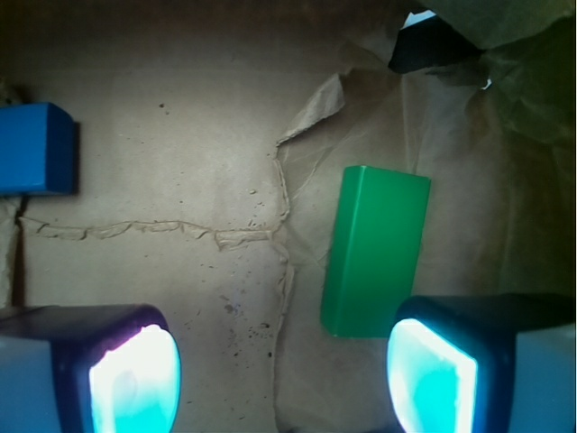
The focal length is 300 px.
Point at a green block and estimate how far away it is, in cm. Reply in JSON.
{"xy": [381, 212], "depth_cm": 10.5}
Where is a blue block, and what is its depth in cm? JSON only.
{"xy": [37, 131], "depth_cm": 9.4}
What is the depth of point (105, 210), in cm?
11.1
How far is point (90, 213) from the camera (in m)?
0.110
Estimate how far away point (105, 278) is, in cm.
11.0
